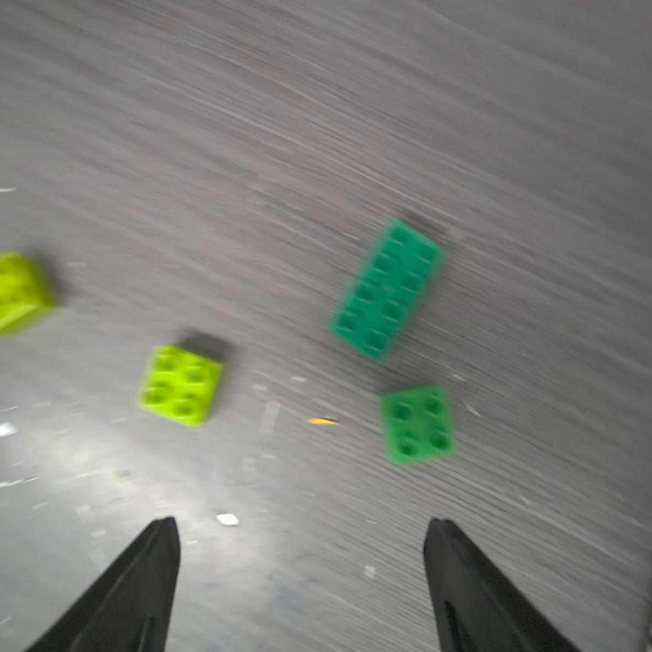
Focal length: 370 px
Query: To push the square lime brick at (x=181, y=381) toward the gripper, which side of it should your hand go on, right or left, as seen from the camera?
A: right
B: left
Result: B: left
Query: If you walked around to the far side and faced the camera, would the small green brick at (x=416, y=411) be on your right or left relative to the square lime brick at (x=181, y=381)?
A: right
B: left
Result: B: left
Query: Would shifting the gripper to the left, as the camera sees it, shrink its sideways misalignment with the small green brick at (x=416, y=411)?
A: yes
B: no
Result: B: no
